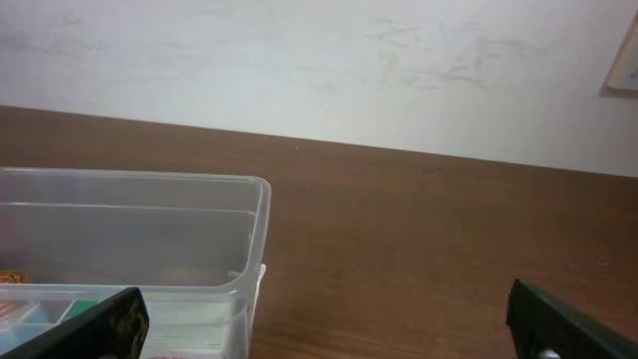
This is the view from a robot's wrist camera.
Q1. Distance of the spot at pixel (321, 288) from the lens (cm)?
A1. about 32.7 centimeters

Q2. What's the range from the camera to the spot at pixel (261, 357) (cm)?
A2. about 26.3 centimeters

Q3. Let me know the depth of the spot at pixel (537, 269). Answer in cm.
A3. about 37.2 centimeters

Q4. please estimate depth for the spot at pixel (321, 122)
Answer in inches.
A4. about 24.3 inches

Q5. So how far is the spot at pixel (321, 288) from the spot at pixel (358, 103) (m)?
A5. about 0.357 meters

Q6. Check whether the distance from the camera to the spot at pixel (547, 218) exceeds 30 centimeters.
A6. yes

